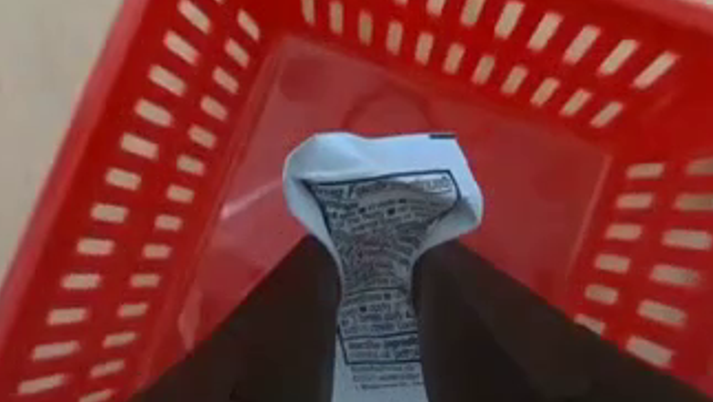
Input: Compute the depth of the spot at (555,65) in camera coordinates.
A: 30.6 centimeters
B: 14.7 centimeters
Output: B
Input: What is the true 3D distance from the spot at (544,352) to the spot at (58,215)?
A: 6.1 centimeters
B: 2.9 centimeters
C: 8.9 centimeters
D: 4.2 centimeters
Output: C
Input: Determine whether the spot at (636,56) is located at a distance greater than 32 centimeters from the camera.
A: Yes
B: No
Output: B
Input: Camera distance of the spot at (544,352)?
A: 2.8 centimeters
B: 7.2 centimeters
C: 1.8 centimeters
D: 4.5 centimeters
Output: B
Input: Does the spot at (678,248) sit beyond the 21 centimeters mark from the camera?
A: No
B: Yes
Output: A
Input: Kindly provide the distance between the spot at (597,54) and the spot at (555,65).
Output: 1.2 centimeters.
